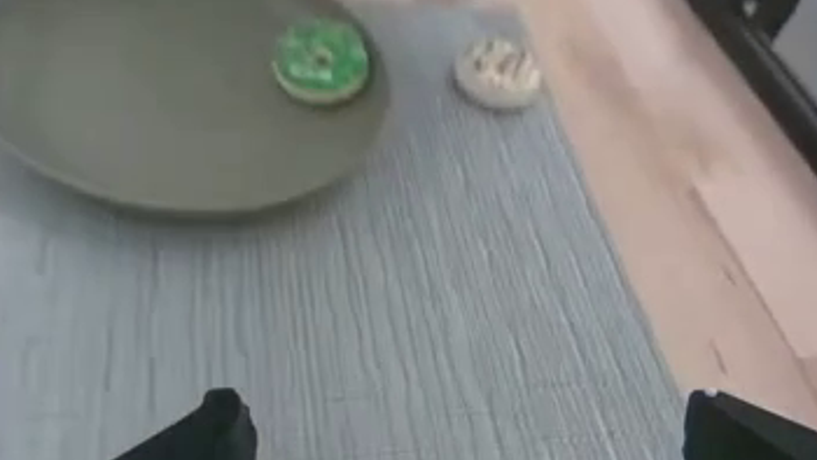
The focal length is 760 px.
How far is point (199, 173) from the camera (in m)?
0.341
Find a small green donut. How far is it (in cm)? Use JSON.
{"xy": [323, 57], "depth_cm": 38.7}
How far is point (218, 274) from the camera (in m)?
0.317
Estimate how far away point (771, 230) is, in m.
0.421
